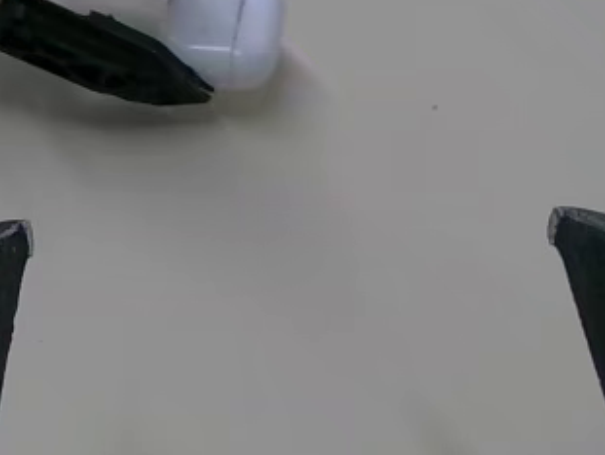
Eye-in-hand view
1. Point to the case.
x=230, y=28
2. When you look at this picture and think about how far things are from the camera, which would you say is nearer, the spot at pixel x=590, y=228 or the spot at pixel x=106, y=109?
The spot at pixel x=590, y=228
